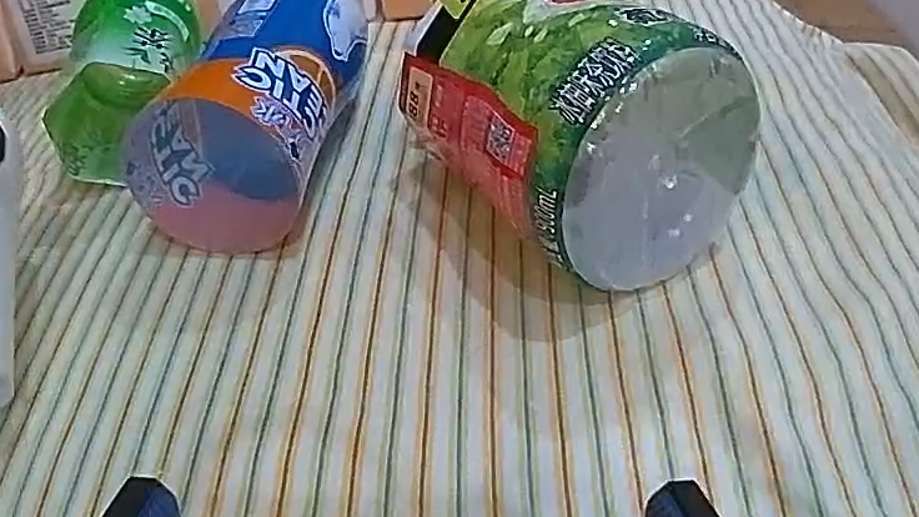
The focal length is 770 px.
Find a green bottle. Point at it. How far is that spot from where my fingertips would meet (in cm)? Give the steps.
Where the fingertips would meet: at (415, 495), depth: about 12.9 cm
Green bottle: at (584, 124), depth: about 18.9 cm
Forward = object depth - fingertip depth = 18.9 - 12.9 = 6.0 cm
Right of the fingertips: about 4.3 cm
Down from the fingertips: about -7.7 cm
Straight-line distance = sqrt(forward^2 + right^2 + down^2) = sqrt(6.0^2 + 4.3^2 + (-7.7)^2) = 10.7 cm
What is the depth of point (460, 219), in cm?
27.8
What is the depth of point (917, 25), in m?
0.994
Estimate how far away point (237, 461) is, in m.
0.208
